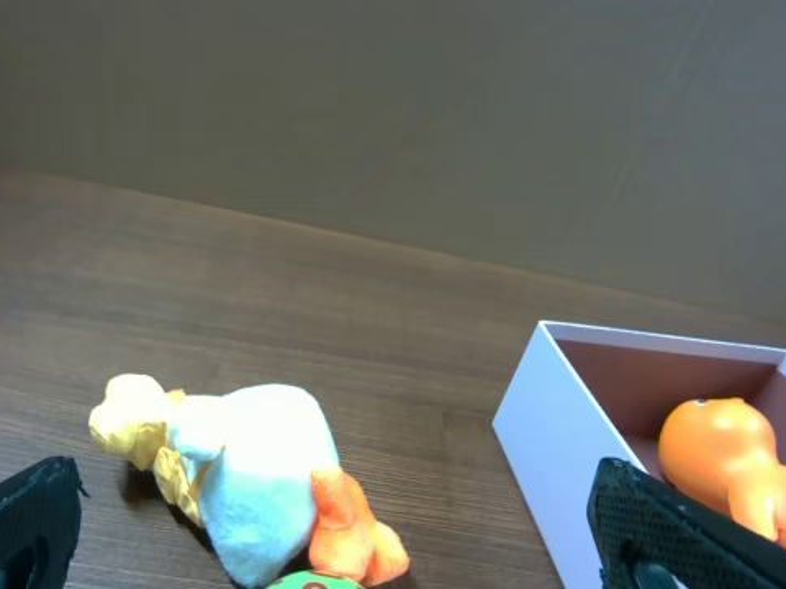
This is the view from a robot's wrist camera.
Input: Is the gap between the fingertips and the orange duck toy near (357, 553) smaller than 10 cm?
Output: No.
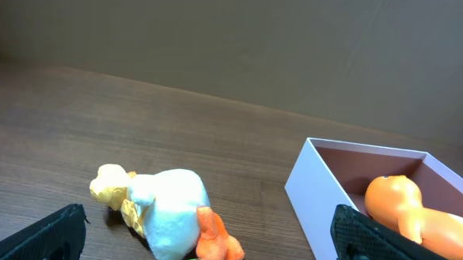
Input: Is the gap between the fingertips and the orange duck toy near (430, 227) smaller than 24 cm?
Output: No.
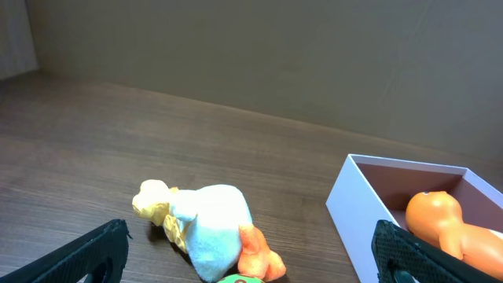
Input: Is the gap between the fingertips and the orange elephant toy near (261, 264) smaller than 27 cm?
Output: Yes.
